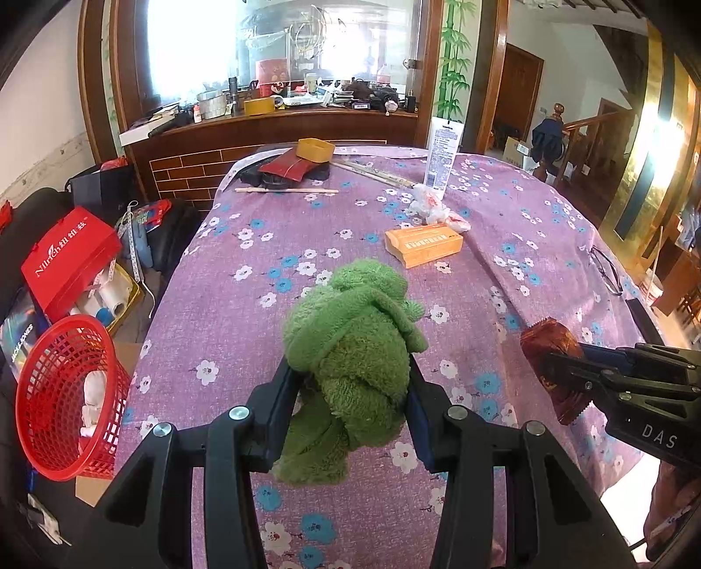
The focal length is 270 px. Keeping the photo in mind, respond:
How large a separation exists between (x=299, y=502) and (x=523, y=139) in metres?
5.079

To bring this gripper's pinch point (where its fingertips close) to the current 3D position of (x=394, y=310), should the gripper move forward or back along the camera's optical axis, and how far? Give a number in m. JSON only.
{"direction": "back", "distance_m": 0.027}

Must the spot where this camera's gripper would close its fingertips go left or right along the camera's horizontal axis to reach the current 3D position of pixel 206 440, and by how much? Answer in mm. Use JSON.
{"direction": "left", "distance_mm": 43}

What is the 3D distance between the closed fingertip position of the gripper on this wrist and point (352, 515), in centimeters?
12.9

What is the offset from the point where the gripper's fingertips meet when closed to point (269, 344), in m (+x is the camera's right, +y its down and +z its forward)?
(-0.078, 0.017, 0.123)

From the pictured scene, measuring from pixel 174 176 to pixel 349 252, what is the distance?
98.5cm

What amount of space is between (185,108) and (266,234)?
878 mm

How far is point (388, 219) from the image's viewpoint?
1.365 feet

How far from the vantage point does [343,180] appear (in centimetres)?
51.1

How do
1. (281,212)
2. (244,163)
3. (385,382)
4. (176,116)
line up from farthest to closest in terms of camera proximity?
(176,116) → (244,163) → (281,212) → (385,382)

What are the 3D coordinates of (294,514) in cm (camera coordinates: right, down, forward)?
(-4.0, 16.2, 14.3)

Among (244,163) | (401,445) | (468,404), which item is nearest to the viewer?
(401,445)

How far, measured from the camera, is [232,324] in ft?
0.872

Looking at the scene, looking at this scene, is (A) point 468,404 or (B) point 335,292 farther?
(A) point 468,404

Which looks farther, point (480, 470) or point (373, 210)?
point (373, 210)

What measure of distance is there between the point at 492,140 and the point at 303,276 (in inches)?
172.19

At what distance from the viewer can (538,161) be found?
2199mm

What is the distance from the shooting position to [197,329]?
0.836 ft

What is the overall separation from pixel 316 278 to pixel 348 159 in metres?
0.410

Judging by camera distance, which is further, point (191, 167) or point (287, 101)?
point (191, 167)

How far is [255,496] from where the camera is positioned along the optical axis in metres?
0.150

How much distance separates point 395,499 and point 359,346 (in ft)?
0.512

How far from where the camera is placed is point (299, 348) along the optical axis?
0.303ft

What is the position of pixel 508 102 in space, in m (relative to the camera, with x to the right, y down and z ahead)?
(2.596, -3.094, 2.997)

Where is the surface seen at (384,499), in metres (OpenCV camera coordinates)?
(0.026, 0.156, 0.157)

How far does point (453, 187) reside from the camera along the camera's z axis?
0.537m

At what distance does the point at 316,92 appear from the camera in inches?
30.91
